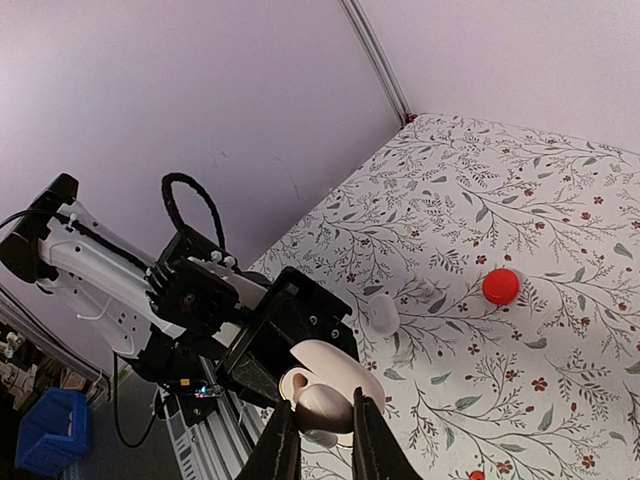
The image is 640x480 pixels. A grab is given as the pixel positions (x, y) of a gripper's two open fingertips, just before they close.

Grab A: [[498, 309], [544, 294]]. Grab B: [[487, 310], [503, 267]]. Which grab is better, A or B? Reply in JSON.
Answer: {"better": "B", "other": "slips"}

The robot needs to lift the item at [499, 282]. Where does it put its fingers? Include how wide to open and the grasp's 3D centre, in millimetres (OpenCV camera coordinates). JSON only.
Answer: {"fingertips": [[475, 294], [528, 284]], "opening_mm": 71, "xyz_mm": [231, 66, 391]}

